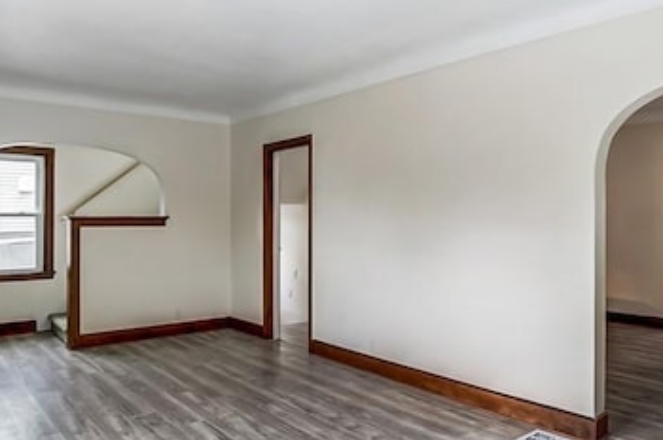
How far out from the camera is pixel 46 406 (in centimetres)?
421

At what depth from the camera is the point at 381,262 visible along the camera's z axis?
188 inches

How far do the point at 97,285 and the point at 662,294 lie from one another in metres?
6.52

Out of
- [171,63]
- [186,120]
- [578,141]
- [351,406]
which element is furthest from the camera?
[186,120]

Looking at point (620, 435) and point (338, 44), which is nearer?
point (620, 435)

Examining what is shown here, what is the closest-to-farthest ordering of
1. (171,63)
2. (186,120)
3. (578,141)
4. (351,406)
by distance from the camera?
(578,141) < (351,406) < (171,63) < (186,120)

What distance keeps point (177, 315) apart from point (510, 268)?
432 centimetres

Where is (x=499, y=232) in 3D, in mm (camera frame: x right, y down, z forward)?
(1154, 83, 3730)

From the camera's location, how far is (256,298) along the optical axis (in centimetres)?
651

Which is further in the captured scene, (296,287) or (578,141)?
(296,287)

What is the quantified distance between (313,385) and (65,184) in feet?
15.0

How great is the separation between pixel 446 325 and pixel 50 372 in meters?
3.46

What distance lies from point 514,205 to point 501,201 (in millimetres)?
113

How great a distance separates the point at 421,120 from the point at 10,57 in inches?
126

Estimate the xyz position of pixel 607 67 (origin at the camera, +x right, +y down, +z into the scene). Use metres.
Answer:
(1.61, -0.89, 3.11)

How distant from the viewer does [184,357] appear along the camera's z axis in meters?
5.55

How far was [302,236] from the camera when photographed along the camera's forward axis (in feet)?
22.9

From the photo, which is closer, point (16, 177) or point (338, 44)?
point (338, 44)

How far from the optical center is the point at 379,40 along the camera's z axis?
399 centimetres

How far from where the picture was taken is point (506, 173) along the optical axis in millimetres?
3667

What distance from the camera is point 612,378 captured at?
4449 millimetres

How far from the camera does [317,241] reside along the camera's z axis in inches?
219

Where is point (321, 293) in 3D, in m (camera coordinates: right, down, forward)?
(-0.08, 0.71, 5.50)
